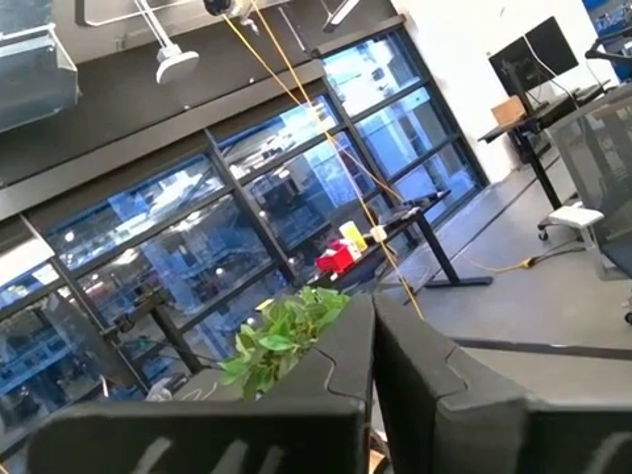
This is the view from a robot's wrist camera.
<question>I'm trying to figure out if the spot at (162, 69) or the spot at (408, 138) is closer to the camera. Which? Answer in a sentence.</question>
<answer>Between the spot at (162, 69) and the spot at (408, 138), the one closer to the camera is the spot at (162, 69).</answer>
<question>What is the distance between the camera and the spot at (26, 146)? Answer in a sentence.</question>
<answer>In camera coordinates, the spot at (26, 146) has a depth of 3.32m.</answer>
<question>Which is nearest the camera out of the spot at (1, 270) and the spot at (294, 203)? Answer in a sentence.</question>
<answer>Of the spot at (1, 270) and the spot at (294, 203), the camera is closer to the spot at (1, 270).</answer>
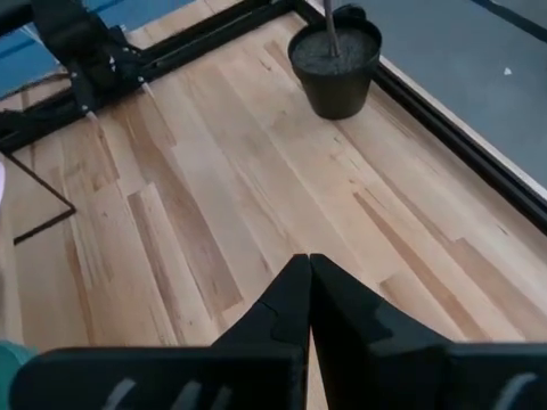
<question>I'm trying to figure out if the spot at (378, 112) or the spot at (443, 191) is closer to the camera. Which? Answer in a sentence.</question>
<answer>Between the spot at (378, 112) and the spot at (443, 191), the one closer to the camera is the spot at (443, 191).</answer>
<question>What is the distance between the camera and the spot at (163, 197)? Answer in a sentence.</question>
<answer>In camera coordinates, the spot at (163, 197) has a depth of 0.54m.</answer>
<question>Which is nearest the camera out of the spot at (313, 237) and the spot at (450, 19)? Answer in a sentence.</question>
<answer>Of the spot at (313, 237) and the spot at (450, 19), the camera is closer to the spot at (313, 237).</answer>
